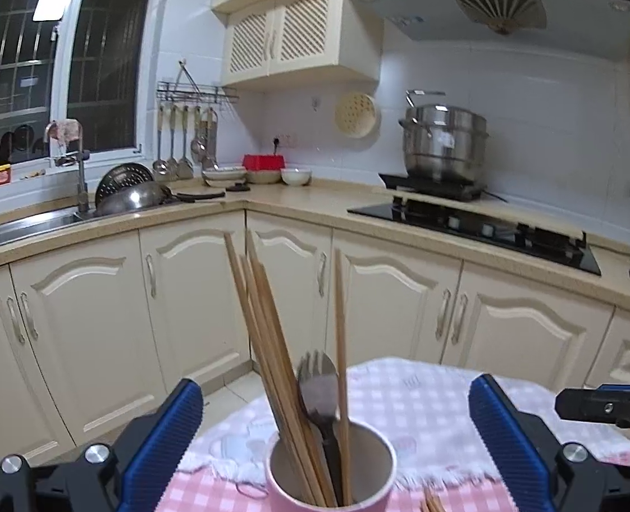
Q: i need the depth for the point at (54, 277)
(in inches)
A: Roughly 30.3 in.
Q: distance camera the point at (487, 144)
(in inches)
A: Its depth is about 47.6 in.
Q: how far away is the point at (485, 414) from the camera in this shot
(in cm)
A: Somewhere near 9.2 cm.
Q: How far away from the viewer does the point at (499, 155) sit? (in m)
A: 1.188 m, roughly.
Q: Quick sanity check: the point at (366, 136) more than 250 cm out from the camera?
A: No.
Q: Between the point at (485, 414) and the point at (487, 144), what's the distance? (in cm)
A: Close to 137.7 cm.
